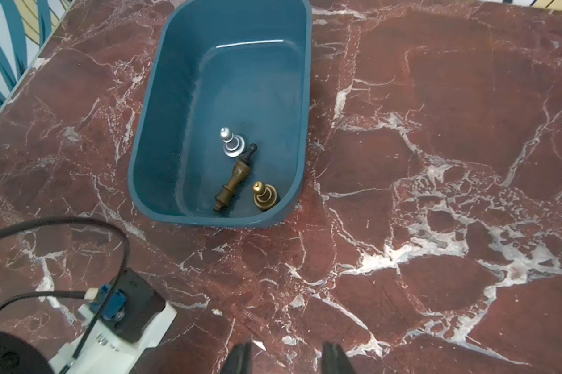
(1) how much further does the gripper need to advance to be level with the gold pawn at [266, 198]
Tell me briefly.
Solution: The approach-axis offset between the TCP and the gold pawn at [266, 198] is 0.202 metres.
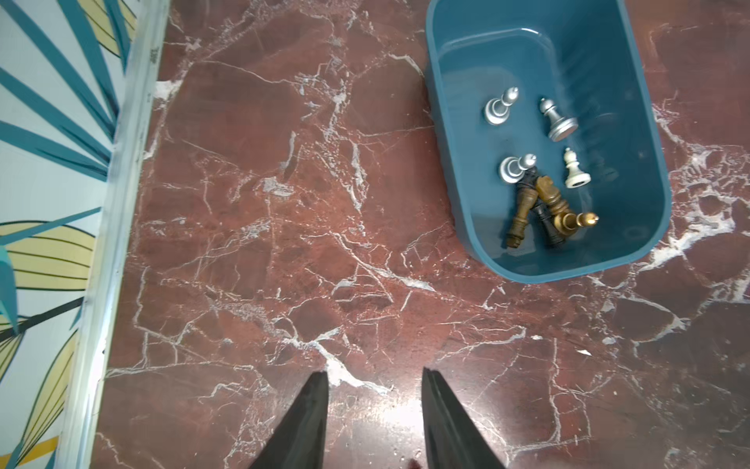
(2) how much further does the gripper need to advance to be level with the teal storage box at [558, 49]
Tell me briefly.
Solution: The approach-axis offset between the TCP and the teal storage box at [558, 49] is 0.256 metres.
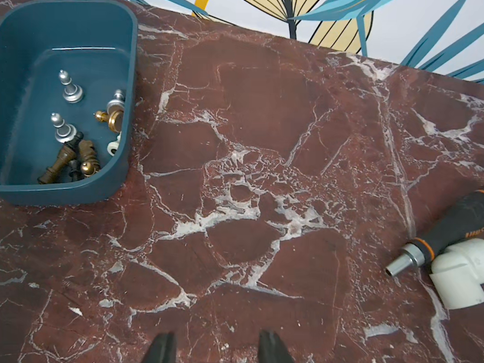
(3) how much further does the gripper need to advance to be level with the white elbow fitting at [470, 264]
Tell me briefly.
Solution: The approach-axis offset between the TCP and the white elbow fitting at [470, 264] is 0.160 metres.
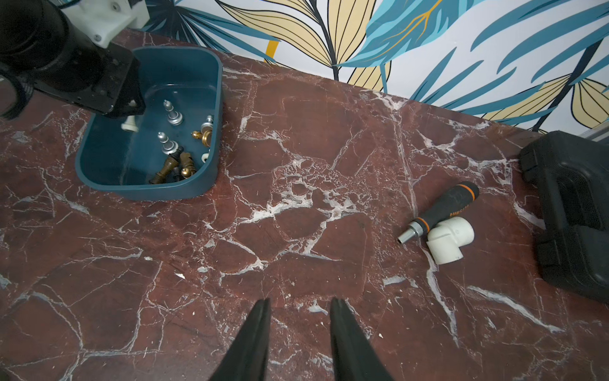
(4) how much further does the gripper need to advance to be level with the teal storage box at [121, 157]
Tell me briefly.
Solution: The approach-axis offset between the TCP and the teal storage box at [121, 157] is 0.246 metres.
